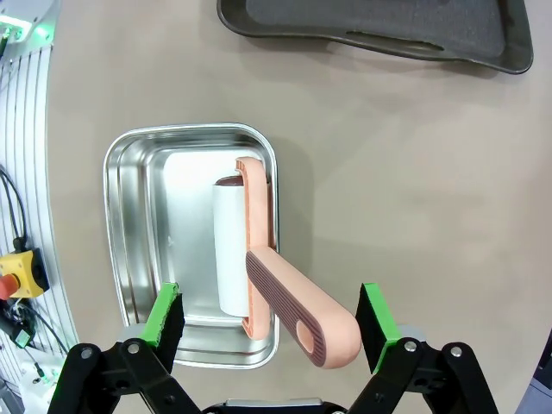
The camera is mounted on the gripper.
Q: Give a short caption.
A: Lint roller in a metal tray
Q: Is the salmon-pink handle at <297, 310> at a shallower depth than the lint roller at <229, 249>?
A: yes
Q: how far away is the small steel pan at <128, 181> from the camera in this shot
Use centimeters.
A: 23.2 centimeters
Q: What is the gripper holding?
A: nothing
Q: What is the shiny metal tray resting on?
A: a beige surface
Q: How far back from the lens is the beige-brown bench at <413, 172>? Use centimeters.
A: 24.7 centimeters
